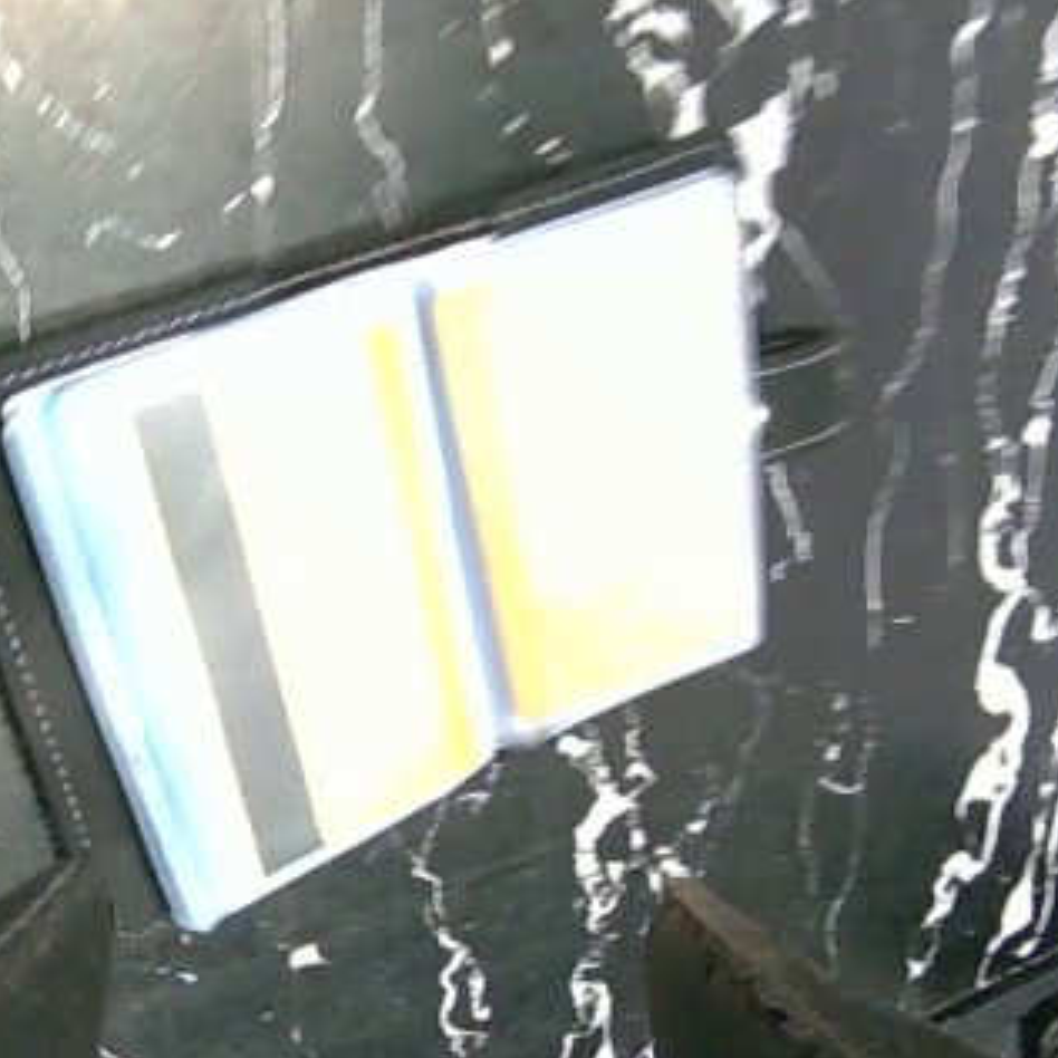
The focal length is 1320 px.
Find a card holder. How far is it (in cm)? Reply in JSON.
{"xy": [313, 534], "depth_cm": 21.2}
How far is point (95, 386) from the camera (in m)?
0.18
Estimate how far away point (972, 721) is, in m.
0.35
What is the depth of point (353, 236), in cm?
20.9
